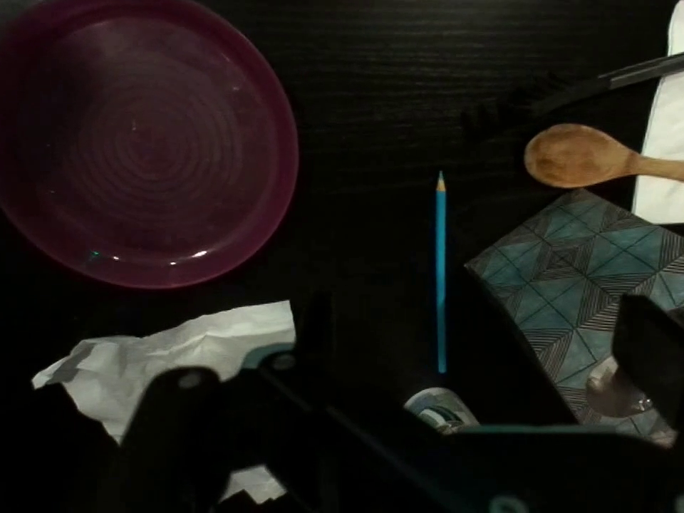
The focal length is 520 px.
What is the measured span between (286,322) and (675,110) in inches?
13.18

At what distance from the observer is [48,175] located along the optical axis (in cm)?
34.8

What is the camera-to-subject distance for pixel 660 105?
1.247 feet

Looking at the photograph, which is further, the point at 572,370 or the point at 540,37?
the point at 540,37

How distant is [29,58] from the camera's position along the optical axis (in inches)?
12.61

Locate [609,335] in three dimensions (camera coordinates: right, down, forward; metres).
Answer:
(0.154, 0.046, 0.292)

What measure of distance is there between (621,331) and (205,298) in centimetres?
30.6

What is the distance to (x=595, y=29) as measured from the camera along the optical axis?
1.170 ft

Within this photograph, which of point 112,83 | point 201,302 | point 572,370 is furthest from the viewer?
point 201,302

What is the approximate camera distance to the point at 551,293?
320 mm

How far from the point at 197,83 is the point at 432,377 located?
11.60 inches

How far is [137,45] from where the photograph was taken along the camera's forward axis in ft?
1.072

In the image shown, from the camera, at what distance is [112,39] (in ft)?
1.064

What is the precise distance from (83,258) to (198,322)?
0.283 ft

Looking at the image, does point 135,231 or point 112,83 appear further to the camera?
point 135,231

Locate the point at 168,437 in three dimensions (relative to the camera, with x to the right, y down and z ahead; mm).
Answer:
(-30, 32, 93)

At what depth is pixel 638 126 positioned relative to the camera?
0.386 metres

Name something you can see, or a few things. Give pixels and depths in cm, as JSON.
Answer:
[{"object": "patterned box", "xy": [577, 278], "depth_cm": 31.5}, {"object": "purple plate", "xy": [142, 143], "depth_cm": 34.8}, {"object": "pencil", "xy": [440, 278], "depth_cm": 41.0}]
